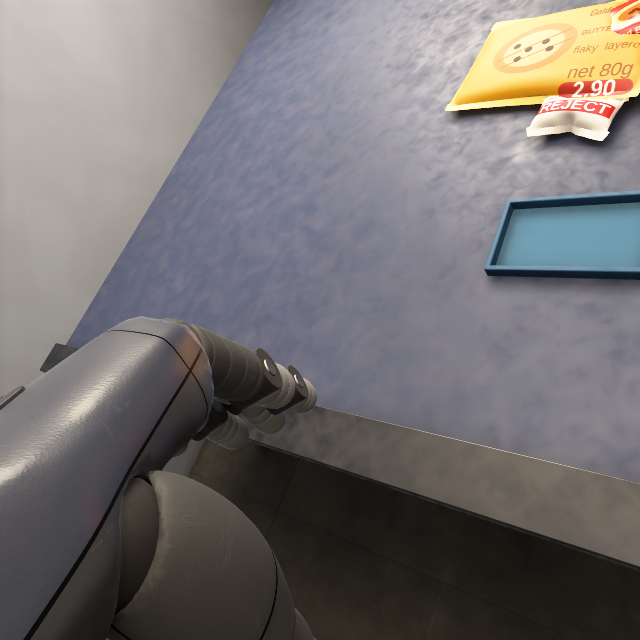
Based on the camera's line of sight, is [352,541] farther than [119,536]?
Yes

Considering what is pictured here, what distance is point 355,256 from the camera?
38.61 inches

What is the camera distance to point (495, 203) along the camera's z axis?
862 mm

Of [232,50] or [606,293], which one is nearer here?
[606,293]

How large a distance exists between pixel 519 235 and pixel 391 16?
0.856m

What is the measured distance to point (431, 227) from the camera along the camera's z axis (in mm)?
913

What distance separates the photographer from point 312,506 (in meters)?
1.711

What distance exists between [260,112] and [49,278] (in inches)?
31.70

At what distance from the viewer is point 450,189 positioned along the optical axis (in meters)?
0.934

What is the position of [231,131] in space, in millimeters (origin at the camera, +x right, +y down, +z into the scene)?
(-251, -534, 1535)

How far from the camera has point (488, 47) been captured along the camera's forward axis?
3.369 feet

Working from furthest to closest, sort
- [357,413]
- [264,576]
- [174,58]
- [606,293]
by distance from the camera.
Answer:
[174,58] > [357,413] > [606,293] > [264,576]

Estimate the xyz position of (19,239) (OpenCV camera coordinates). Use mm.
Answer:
(-869, -233, 1566)

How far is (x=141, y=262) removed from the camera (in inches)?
56.31

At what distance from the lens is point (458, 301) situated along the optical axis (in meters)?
0.805

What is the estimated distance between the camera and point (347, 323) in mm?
907

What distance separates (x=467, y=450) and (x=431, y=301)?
0.258m

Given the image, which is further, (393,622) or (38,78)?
(38,78)

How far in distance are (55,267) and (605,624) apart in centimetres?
170.6

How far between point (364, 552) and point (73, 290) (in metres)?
1.183

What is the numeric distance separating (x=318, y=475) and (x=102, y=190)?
45.42 inches

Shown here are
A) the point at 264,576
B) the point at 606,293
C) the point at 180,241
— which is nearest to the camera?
the point at 264,576

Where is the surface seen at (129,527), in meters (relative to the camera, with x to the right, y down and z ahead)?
(-0.031, 0.034, 0.088)
